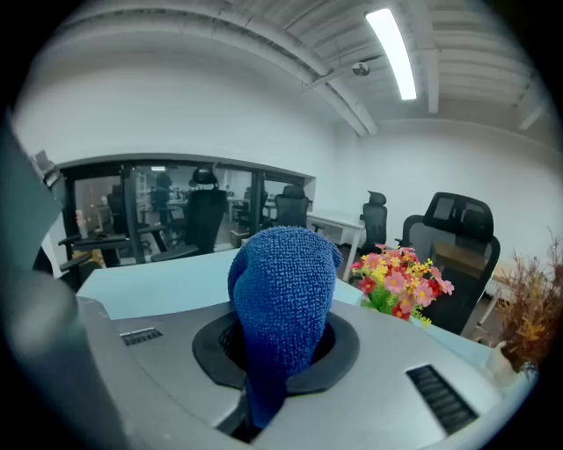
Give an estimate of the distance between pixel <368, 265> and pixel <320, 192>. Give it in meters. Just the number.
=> 2.73
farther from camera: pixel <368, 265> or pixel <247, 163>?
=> pixel <247, 163>
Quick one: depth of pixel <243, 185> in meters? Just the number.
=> 2.10
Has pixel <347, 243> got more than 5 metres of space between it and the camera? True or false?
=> false
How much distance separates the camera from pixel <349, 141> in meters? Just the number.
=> 2.71
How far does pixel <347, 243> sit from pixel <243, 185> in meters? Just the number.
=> 2.79
